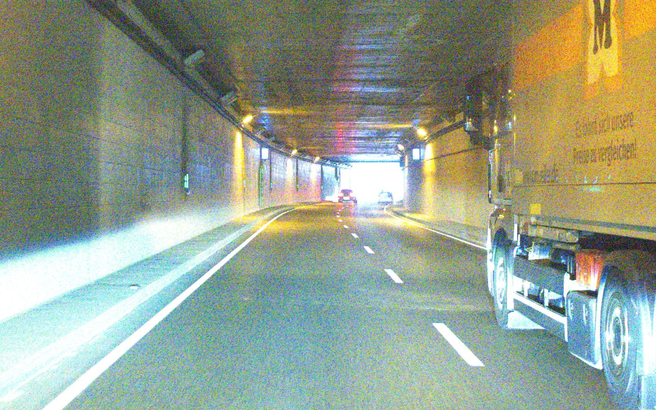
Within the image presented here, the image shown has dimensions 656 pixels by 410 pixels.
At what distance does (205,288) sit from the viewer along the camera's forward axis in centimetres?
1767

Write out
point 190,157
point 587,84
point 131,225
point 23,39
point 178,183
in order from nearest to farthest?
point 587,84 → point 23,39 → point 131,225 → point 178,183 → point 190,157

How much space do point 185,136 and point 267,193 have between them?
3818 cm

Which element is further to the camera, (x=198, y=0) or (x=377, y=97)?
(x=377, y=97)

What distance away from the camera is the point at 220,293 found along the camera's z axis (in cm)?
1702

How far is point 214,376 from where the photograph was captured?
32.0 ft

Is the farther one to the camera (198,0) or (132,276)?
(198,0)

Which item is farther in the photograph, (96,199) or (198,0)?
(198,0)

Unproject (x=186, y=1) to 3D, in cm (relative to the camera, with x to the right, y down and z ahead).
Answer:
(-239, -341, 2073)

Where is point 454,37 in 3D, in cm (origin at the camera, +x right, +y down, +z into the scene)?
(263, -348, 2564)

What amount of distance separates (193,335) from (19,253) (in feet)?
6.21

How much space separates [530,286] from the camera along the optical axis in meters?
12.4

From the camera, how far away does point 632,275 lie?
8074mm

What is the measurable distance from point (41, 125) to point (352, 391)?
206 inches

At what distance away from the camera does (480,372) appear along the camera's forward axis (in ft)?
33.7

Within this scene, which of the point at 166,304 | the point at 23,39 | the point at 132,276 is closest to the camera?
the point at 23,39

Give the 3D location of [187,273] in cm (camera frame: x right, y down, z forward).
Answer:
(-223, 109, 1953)

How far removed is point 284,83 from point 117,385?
92.4 ft

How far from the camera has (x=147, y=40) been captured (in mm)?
19884

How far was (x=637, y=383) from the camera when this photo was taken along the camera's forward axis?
8268mm

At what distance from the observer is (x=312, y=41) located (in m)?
26.5

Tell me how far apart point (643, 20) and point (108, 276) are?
10465mm

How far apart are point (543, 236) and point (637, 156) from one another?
3.46m
